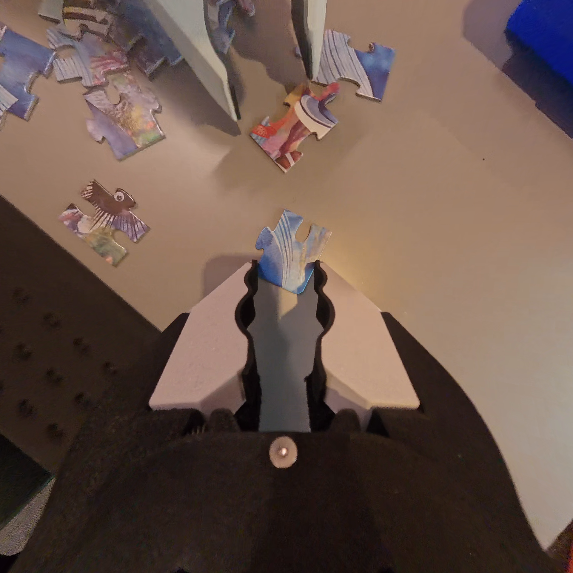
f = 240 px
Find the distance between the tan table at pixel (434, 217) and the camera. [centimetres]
Close to 15.6 centimetres.
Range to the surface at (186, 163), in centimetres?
15.5 centimetres.
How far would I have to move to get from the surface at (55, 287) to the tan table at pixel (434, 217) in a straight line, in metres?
Roughly 0.234 metres.
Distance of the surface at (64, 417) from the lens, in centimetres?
Estimated at 13.7 centimetres.
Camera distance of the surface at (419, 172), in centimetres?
Around 15.5 centimetres.
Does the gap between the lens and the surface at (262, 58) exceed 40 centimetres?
No
